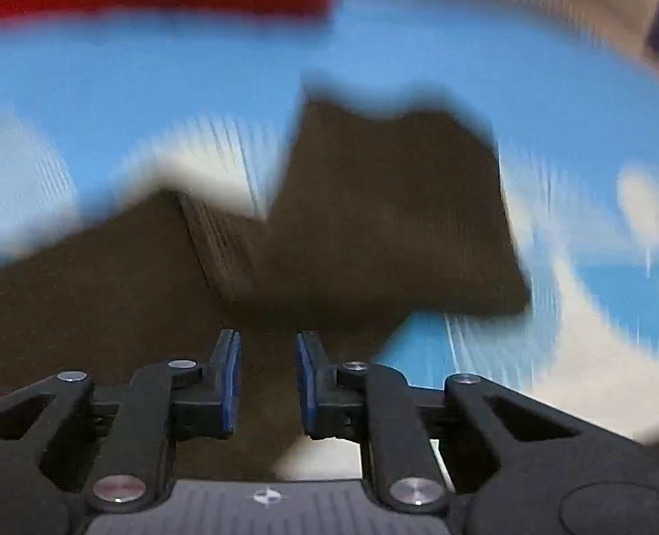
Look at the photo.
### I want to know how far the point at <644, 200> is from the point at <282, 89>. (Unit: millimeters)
522 millimeters

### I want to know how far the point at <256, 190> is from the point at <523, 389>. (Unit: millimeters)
304 millimeters

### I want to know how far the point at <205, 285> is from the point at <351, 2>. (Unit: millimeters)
678 millimeters

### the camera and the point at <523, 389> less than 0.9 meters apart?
Yes.

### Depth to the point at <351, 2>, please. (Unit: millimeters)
Estimated at 833 millimeters.

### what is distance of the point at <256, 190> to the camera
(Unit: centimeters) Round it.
It's roughly 48 centimeters from the lens.

